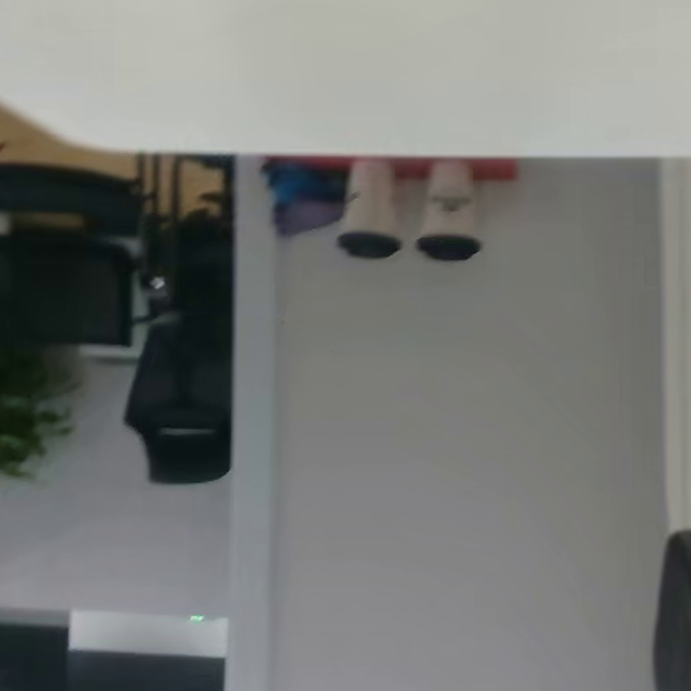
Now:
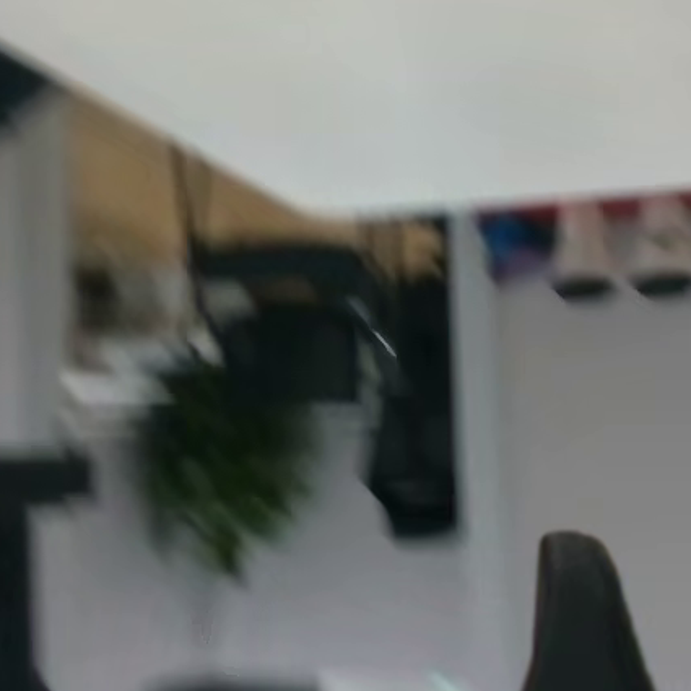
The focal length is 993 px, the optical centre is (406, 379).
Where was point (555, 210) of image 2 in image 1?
[344, 162]
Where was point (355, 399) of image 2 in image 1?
[127, 343]
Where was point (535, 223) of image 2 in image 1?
[326, 176]
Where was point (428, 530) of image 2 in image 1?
[196, 476]
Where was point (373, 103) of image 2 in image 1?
[161, 35]
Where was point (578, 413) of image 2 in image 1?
[356, 370]
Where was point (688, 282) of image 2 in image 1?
[470, 245]
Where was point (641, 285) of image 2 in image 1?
[425, 245]
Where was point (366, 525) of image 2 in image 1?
[130, 470]
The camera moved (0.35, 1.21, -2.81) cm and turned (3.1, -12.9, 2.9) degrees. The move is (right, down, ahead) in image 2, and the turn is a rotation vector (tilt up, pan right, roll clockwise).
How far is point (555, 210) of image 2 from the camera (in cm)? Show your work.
In image 1: (344, 162)
Lens distortion: small
Without the rotation = (344, 162) rotated by (-3.1, 12.9, -2.9) degrees = (559, 214)
Parallax in x = 559 − 555 = 4 px, too small to triangulate
Estimated depth ≈ 156.2 cm
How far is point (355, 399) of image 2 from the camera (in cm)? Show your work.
In image 1: (127, 343)
Lens distortion: small
Without the rotation = (127, 343) rotated by (-3.1, 12.9, -2.9) degrees = (357, 405)
Parallax in y = 405 − 399 = 6 px, too small to triangulate
Estimated depth ≈ 302.4 cm
